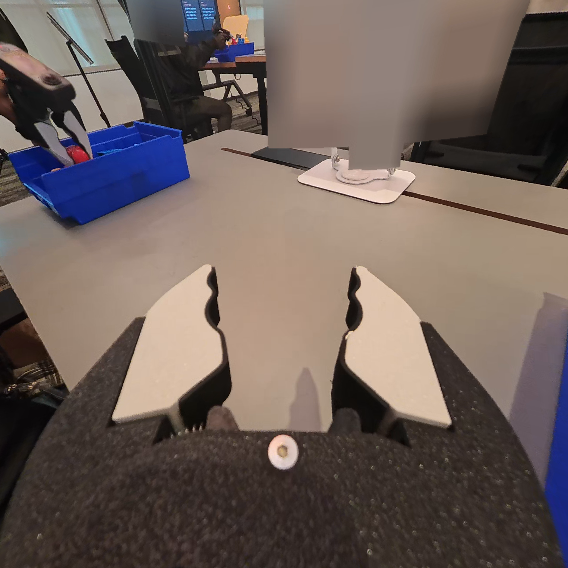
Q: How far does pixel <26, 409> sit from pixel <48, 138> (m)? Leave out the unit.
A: 0.47
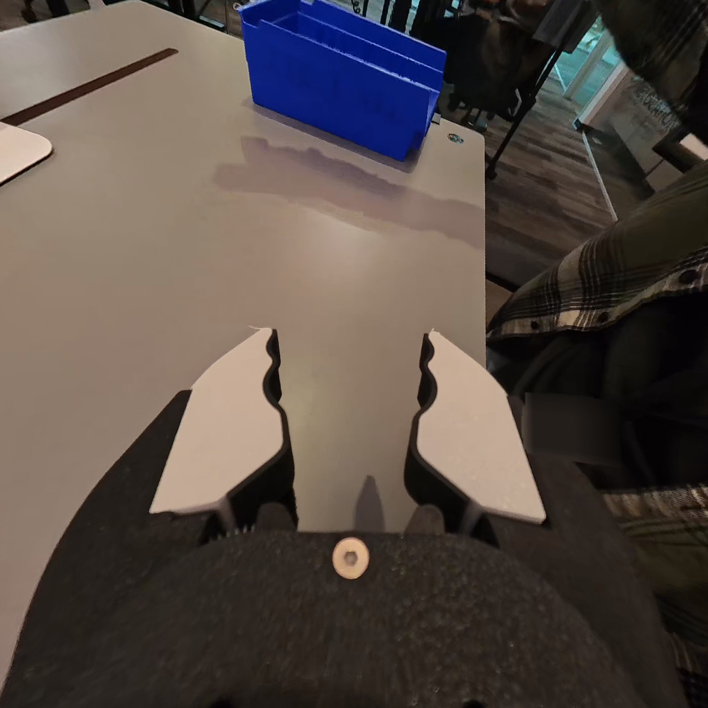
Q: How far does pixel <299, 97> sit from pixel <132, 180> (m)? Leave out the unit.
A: 0.29
